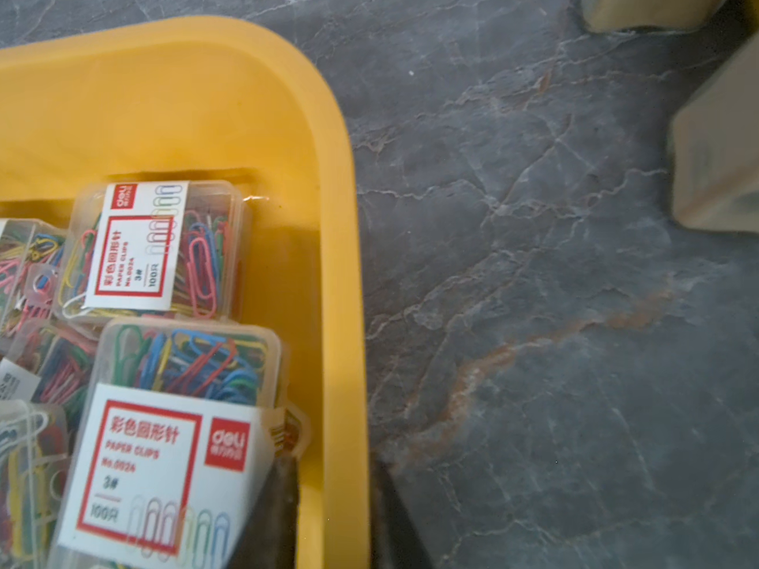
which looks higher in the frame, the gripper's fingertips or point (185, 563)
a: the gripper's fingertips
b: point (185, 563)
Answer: a
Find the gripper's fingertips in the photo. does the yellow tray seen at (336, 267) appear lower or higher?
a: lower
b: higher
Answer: b
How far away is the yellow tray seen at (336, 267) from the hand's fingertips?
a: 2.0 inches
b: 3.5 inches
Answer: a
